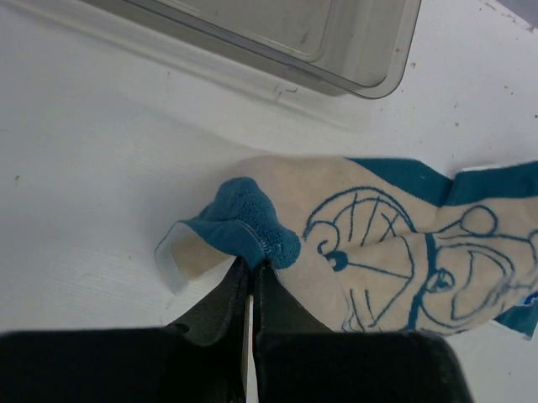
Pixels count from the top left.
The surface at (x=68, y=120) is 0 centimetres above the tabletop.
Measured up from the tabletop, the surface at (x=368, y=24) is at 3 centimetres.
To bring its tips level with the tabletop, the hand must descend 23 centimetres.
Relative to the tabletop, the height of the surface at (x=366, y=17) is 2 centimetres.
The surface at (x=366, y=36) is 3 centimetres above the tabletop.
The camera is 37 centimetres above the tabletop.
